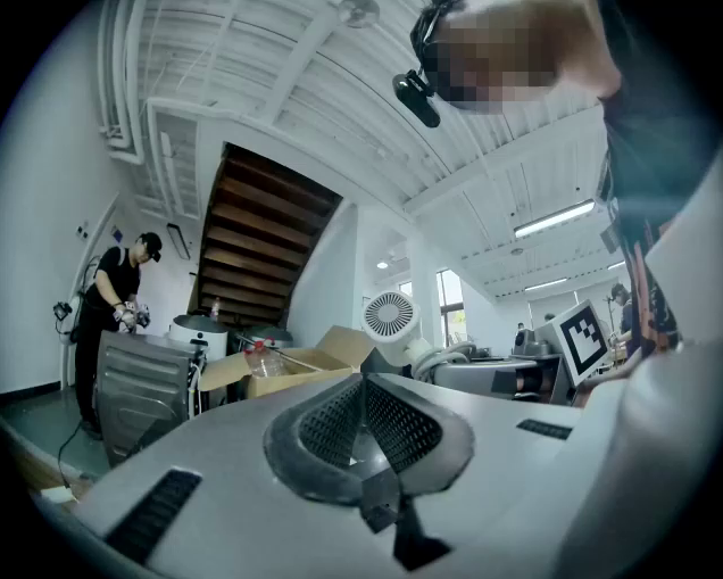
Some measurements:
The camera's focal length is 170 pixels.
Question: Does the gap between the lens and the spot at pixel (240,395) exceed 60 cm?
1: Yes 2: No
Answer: 1

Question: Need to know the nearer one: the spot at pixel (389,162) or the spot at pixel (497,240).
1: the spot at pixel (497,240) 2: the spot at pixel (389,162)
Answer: 2

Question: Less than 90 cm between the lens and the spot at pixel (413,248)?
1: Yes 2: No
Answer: 2

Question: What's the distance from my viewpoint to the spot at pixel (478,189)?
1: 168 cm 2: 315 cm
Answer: 1

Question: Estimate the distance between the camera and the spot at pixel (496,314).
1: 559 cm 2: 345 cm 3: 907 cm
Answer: 1

